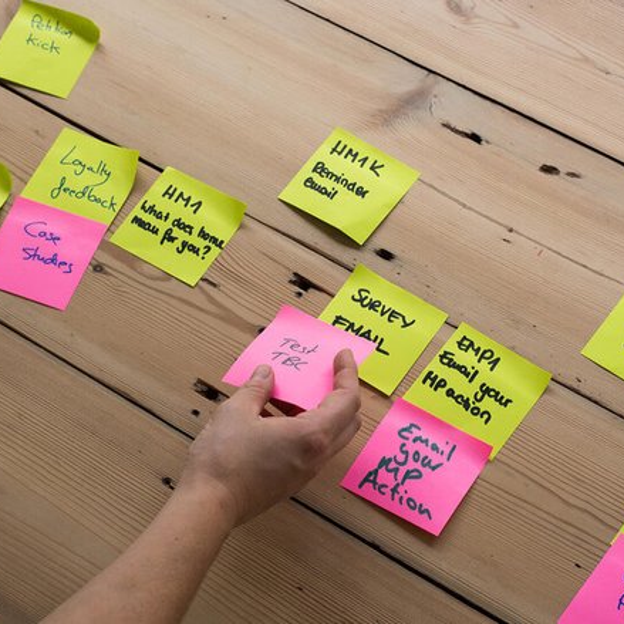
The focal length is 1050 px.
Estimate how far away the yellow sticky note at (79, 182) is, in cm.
104.5
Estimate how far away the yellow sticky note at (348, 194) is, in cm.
102.1
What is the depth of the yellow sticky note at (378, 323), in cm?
95.9
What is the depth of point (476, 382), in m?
0.931
